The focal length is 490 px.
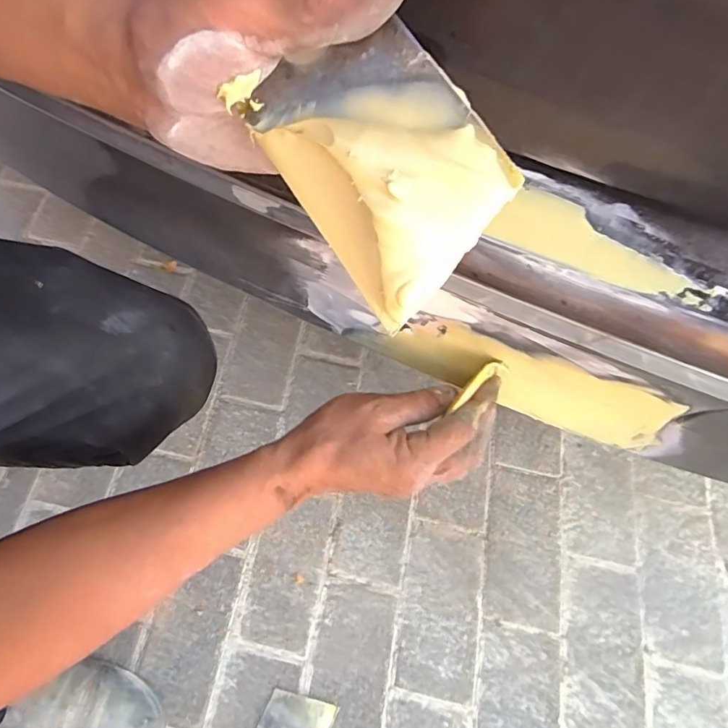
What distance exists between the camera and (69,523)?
31.2 centimetres

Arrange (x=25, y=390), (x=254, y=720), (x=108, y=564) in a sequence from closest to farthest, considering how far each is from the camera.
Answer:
(x=108, y=564)
(x=25, y=390)
(x=254, y=720)

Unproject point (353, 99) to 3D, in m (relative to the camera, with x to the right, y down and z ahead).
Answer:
(-0.006, -0.110, 0.206)

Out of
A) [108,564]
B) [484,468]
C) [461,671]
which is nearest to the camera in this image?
[108,564]

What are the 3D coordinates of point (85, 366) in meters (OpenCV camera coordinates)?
(-0.227, 0.002, 0.372)

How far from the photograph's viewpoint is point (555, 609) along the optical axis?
25.65 inches

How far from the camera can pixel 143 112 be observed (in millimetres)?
239

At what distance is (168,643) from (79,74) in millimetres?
584

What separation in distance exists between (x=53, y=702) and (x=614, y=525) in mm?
701

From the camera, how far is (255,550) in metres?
0.619

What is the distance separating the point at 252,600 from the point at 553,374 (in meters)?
0.453

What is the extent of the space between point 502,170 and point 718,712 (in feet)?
2.480

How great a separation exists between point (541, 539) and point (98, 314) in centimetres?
60.5

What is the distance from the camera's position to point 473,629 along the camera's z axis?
62.5 centimetres

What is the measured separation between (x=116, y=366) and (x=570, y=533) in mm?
609

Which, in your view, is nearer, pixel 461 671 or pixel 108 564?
pixel 108 564

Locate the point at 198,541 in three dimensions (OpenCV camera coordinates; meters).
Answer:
(-0.112, 0.119, 0.318)

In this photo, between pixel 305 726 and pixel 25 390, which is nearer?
pixel 25 390

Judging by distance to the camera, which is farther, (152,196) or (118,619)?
(152,196)

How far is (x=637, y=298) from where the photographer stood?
0.271 metres

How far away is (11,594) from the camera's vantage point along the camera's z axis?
264 millimetres

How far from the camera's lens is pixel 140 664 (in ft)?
1.779

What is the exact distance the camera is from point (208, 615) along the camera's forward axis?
0.577m
